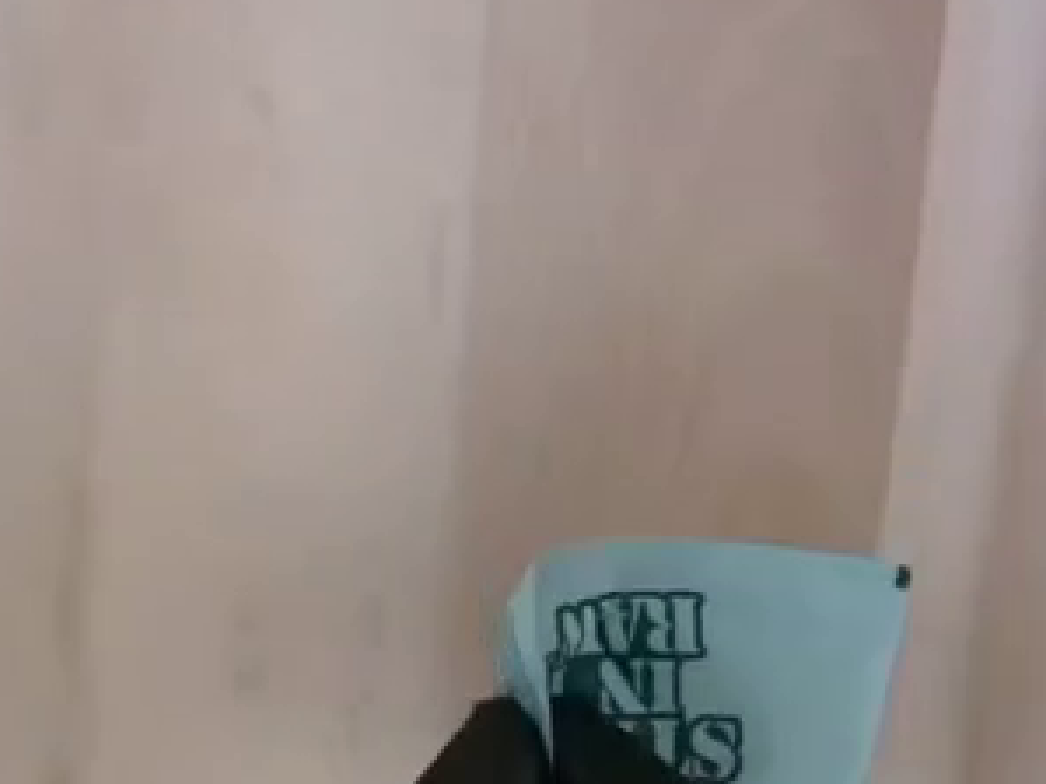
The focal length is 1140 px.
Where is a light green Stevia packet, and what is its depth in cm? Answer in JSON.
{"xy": [715, 698], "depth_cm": 11.0}
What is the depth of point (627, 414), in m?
0.13
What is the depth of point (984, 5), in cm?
11.4
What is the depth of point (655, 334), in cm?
12.5
